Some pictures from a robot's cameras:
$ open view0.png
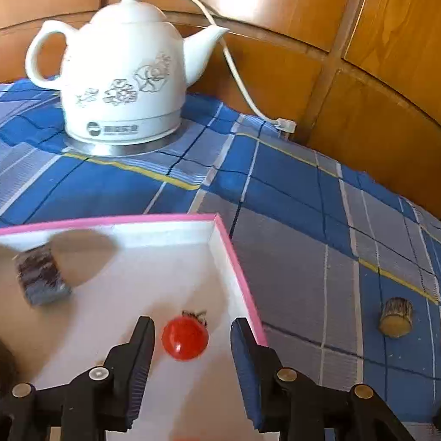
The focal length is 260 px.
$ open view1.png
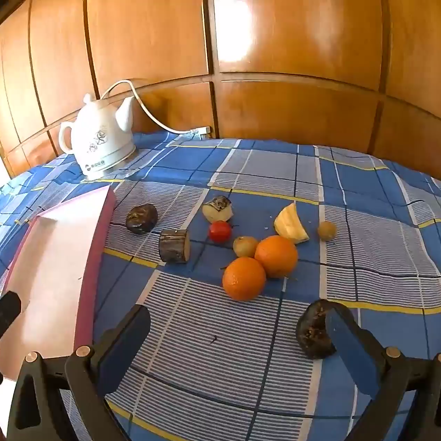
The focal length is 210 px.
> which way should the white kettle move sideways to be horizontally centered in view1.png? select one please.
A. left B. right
B
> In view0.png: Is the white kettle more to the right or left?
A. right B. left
B
